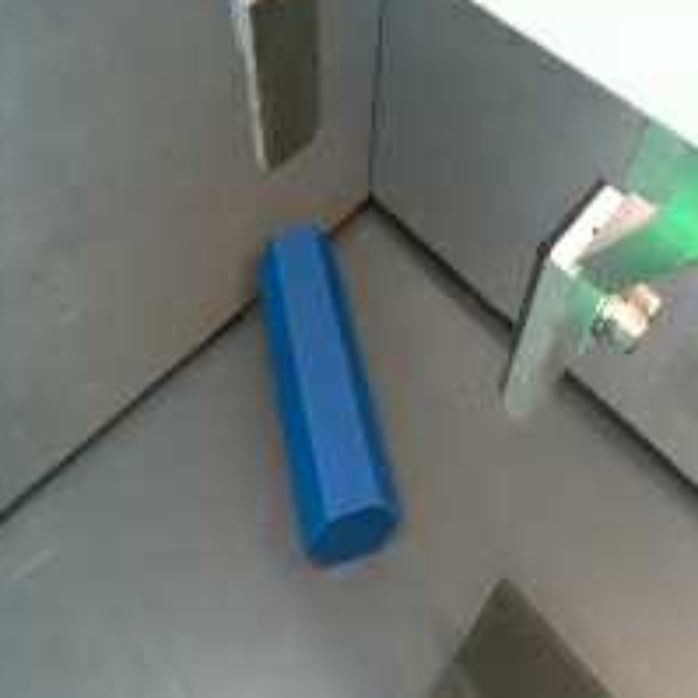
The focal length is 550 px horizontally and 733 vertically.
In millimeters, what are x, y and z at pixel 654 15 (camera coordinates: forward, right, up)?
(65, 37, 30)

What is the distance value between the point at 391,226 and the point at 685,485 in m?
0.227

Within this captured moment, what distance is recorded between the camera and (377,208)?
1.354ft

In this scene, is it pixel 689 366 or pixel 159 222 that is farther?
pixel 159 222

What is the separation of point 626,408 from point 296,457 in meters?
0.191

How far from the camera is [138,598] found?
0.922ft

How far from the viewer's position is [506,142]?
35.6 centimetres

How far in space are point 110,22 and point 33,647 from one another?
0.255 m

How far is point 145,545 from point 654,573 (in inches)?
10.65

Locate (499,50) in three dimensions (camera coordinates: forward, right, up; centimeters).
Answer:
(35.9, 9.9, 14.7)

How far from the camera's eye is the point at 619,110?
0.322 m

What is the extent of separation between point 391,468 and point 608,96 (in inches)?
8.29

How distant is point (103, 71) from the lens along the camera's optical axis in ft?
1.029

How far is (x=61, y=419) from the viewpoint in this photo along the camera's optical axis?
0.308 metres

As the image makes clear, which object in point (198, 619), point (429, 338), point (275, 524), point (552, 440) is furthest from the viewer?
point (429, 338)

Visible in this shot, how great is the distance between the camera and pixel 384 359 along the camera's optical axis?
13.78 inches

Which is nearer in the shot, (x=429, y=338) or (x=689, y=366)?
(x=689, y=366)

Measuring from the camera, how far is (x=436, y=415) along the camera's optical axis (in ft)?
1.083

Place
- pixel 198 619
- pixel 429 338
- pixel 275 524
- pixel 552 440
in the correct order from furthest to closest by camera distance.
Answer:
pixel 429 338 → pixel 552 440 → pixel 275 524 → pixel 198 619

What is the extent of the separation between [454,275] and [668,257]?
0.956 feet

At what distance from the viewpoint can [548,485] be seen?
0.308 metres

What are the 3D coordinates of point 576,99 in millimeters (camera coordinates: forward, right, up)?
(334, 140, 115)

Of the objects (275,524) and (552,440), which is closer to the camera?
(275,524)
